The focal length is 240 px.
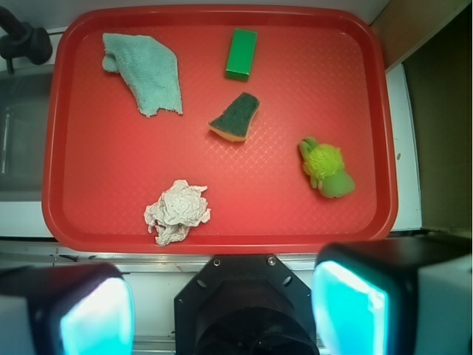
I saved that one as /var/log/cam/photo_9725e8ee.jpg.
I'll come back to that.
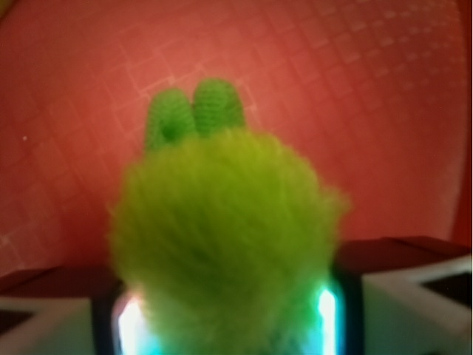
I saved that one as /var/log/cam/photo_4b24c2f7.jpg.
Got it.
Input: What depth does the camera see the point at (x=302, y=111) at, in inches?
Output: Approx. 3.1 inches.
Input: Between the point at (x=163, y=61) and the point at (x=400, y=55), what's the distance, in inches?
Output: Approx. 3.4 inches.
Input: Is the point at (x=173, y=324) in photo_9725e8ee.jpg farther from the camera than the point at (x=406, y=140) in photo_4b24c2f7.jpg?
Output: Yep.
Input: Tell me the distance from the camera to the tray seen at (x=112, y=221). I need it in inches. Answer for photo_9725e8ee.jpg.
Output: Approx. 11.1 inches.
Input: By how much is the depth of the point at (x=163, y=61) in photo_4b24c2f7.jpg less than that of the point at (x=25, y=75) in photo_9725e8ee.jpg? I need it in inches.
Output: 9.3 inches.
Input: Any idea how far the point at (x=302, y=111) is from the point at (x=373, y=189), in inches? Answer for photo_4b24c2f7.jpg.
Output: Approx. 1.5 inches.
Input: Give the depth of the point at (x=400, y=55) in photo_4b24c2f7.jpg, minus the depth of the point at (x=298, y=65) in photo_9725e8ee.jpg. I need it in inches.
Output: -8.6 inches.
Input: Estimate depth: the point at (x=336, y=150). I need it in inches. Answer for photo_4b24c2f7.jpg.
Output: Approx. 3.2 inches.
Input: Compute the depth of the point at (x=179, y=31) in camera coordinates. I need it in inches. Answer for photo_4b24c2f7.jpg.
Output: Approx. 2.7 inches.
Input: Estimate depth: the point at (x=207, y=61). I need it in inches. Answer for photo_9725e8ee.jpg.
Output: Approx. 11.8 inches.
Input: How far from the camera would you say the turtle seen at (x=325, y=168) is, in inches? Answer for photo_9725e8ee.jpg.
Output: Approx. 10.3 inches.
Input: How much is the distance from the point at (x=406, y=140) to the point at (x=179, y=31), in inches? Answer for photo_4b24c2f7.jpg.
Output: Approx. 3.4 inches.
